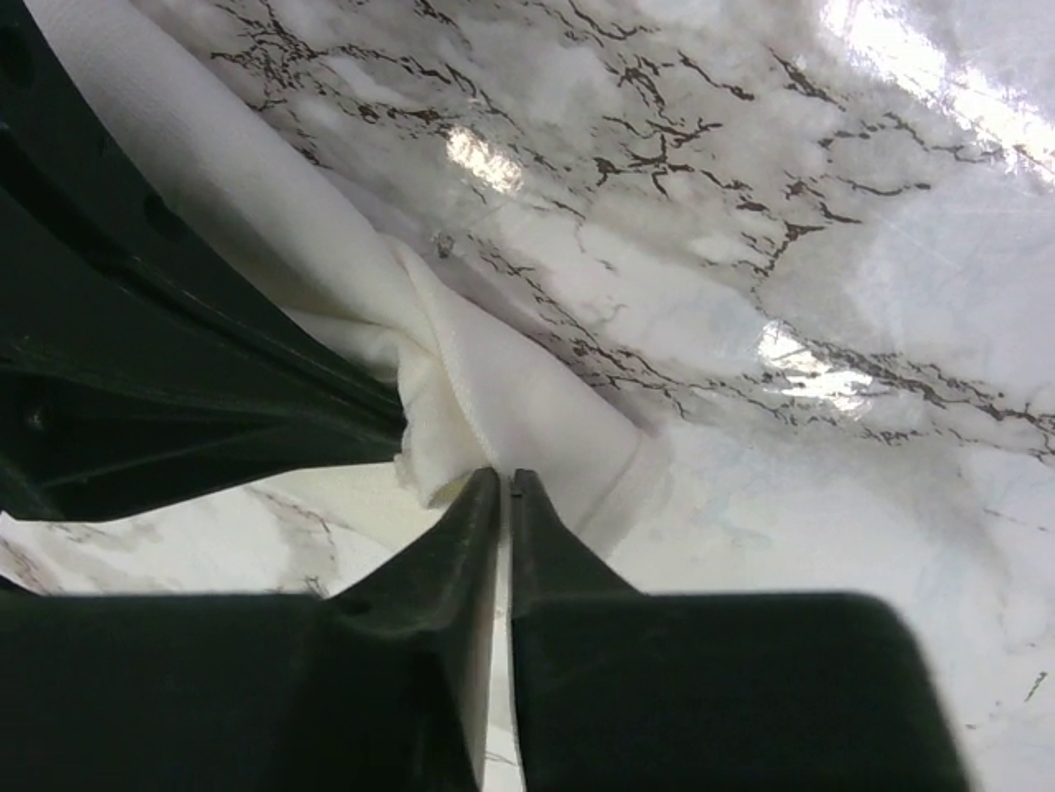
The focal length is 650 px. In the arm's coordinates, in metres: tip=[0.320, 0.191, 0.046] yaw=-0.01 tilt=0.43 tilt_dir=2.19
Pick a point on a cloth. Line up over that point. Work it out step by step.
Cloth: pixel (488, 400)
Where the gripper would land: (539, 416)
Error right in the image ~ -0.005 m
Error up in the image ~ 0.019 m
Image right, in the arm's axes = (cos(yaw), sin(yaw)) = (cos(-0.01), sin(-0.01)) = (1.000, -0.010)
Image up, in the arm's axes = (-sin(yaw), cos(yaw)) = (0.010, 1.000)
Move = error right * image right + error up * image up = -0.005 * (1.000, -0.010) + 0.019 * (0.010, 1.000) = (-0.005, 0.019) m
New position = tip + move = (0.320, 0.191) + (-0.005, 0.019) = (0.315, 0.210) m
Distance to move = sqrt((-0.005)**2 + 0.019**2) = 0.01965 m
Lined up already (within 0.02 m)? 0.01965 < 0.02, so yes
